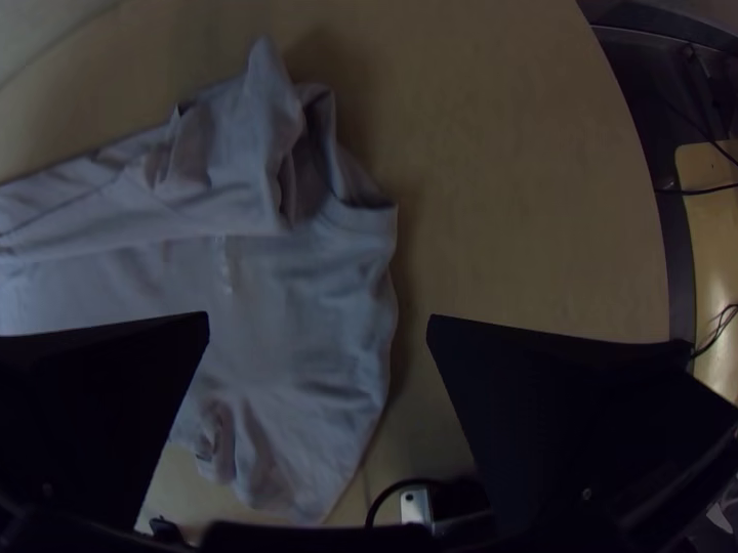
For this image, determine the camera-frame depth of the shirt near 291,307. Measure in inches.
11.5 in.
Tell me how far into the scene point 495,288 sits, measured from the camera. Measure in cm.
Approximately 28.6 cm.
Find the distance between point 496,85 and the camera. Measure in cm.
Somewhere near 28.0 cm.
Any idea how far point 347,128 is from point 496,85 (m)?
That's roughly 0.149 m.
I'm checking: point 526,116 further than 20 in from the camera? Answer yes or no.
no
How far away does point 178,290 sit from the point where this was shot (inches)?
Somewhere near 11.6 in.
